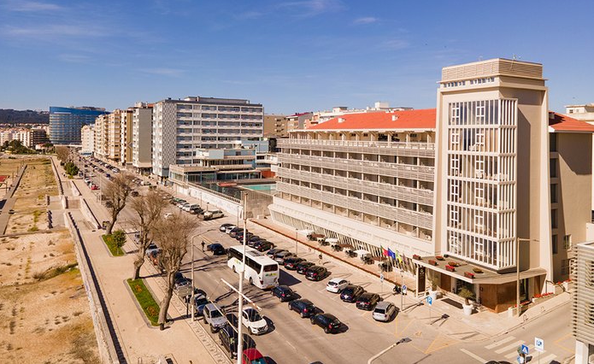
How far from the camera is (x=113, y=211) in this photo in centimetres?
6998

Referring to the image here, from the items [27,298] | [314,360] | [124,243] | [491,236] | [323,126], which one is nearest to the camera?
[314,360]

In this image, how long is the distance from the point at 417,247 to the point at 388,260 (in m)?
6.09

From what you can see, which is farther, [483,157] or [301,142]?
[301,142]

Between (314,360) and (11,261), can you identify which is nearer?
(314,360)

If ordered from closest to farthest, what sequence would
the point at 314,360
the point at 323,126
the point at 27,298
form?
the point at 314,360 → the point at 27,298 → the point at 323,126

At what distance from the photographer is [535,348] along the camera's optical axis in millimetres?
30903

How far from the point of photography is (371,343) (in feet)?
114

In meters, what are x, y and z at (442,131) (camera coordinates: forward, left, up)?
(45.73, -15.42, 5.40)

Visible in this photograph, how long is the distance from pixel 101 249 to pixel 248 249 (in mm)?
25431

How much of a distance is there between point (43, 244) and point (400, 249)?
5781cm

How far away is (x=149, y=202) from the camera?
5789 cm

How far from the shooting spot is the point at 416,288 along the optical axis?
4543cm

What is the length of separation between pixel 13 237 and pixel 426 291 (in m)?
69.6

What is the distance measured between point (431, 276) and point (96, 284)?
37.0 m

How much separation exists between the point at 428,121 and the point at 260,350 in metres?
34.4

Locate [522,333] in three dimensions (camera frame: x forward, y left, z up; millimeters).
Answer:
(36875, -19296, -12974)

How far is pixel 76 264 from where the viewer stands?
200 ft

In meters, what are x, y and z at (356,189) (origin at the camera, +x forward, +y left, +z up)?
(60.48, -8.40, -1.02)

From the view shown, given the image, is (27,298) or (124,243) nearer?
(27,298)

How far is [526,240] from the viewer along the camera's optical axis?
132 ft

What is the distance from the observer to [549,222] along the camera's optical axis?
42966mm

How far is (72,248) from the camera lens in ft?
227
